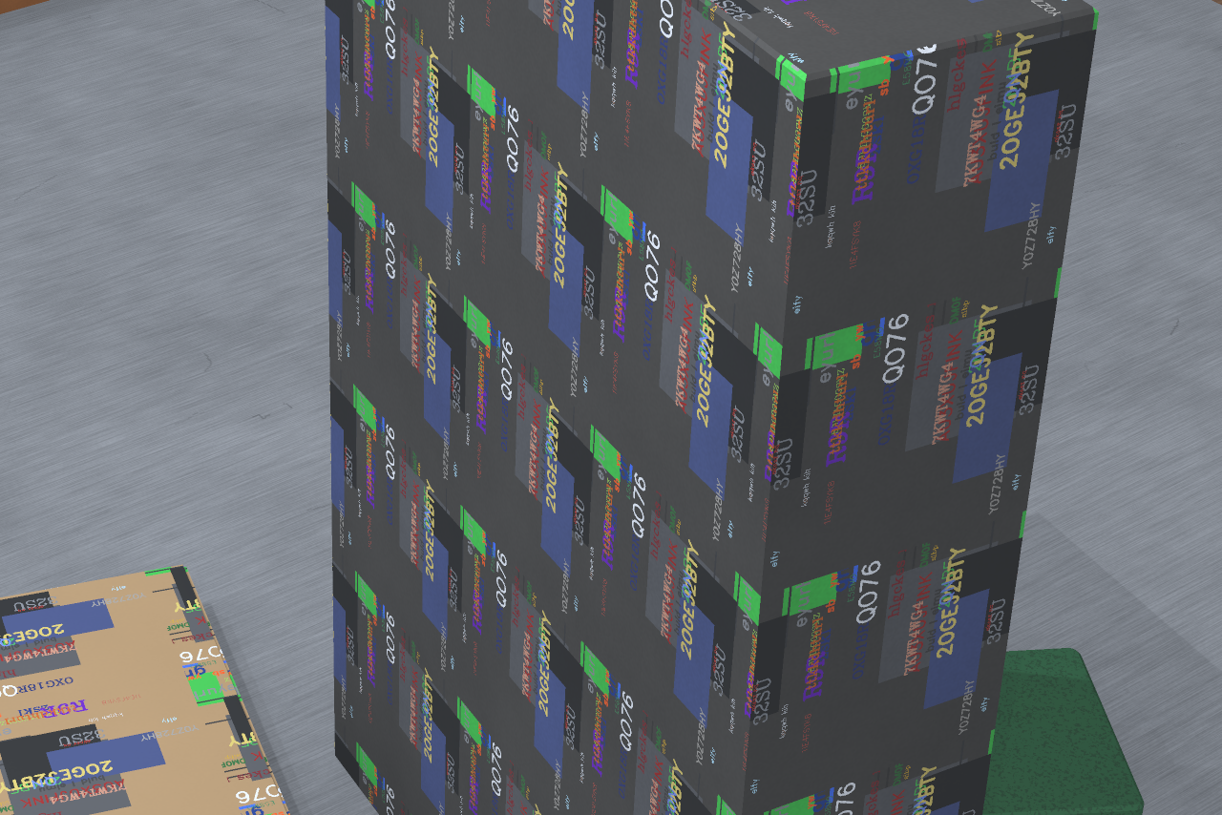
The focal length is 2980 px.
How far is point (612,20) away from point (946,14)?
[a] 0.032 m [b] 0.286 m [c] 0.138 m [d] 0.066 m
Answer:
[d] 0.066 m
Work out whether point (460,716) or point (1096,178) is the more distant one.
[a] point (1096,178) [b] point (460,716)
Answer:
[a] point (1096,178)
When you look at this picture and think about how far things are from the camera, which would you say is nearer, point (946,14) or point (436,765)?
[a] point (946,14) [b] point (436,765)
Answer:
[a] point (946,14)
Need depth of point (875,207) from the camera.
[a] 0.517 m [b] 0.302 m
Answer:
[a] 0.517 m
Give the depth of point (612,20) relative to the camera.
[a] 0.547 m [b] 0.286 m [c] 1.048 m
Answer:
[a] 0.547 m
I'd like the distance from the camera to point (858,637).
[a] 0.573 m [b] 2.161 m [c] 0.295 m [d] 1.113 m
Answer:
[a] 0.573 m
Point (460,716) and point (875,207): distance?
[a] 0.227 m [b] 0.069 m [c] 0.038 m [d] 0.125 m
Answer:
[a] 0.227 m
